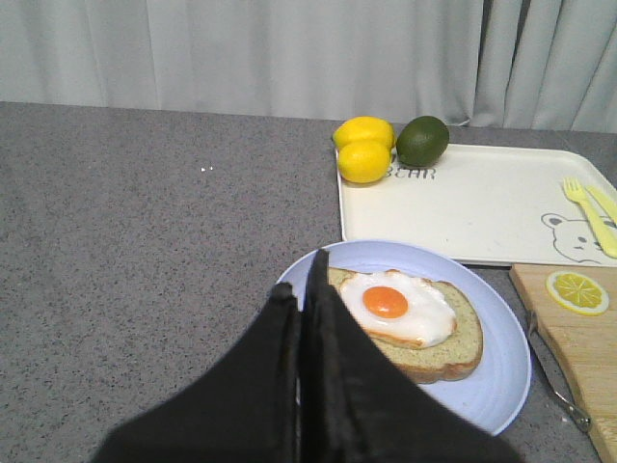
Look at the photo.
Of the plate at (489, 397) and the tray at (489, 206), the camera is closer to the plate.
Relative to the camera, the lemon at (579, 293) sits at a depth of 46.8 cm.
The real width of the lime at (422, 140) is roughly 7.1 cm.
